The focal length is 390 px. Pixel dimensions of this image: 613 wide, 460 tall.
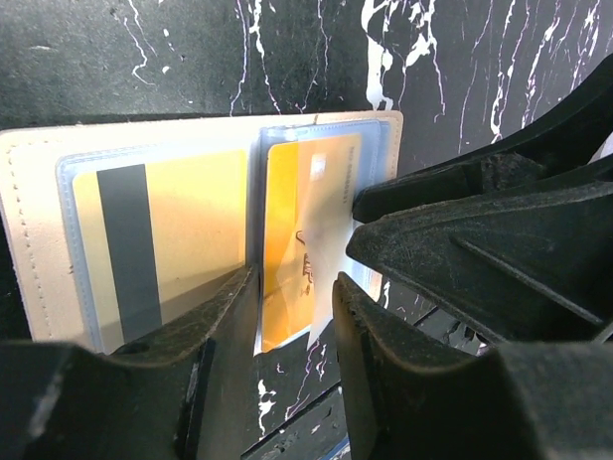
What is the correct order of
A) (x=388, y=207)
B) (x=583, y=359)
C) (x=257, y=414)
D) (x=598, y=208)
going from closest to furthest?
(x=583, y=359), (x=598, y=208), (x=388, y=207), (x=257, y=414)

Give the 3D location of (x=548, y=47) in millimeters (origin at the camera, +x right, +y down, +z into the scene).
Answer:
(178, -134, 286)

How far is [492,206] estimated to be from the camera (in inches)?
4.74

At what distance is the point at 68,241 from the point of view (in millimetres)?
100

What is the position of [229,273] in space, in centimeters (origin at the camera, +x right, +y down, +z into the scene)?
(-2.8, 1.6, 14.3)

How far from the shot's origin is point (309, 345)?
0.675ft

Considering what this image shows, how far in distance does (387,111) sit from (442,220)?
0.242 feet

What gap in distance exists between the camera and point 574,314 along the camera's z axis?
12.5 cm

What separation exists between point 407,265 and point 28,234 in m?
0.113

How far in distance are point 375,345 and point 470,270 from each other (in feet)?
0.215

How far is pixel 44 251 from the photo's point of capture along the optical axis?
98 mm

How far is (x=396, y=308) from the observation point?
26.5cm

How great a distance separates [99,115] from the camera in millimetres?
99

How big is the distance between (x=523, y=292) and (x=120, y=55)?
14.0 cm

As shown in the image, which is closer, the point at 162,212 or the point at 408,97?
the point at 162,212

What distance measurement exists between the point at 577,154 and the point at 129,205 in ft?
0.545

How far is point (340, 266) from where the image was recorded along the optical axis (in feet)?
0.627

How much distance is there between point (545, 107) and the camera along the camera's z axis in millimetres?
326

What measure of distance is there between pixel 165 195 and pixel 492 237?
0.103 m

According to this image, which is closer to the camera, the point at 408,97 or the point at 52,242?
the point at 52,242

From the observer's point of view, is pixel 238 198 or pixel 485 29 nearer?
pixel 238 198

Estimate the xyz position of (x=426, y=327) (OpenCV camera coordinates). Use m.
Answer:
(0.099, 0.081, 0.323)

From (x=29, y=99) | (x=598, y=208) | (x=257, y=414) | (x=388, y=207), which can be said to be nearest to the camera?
(x=29, y=99)
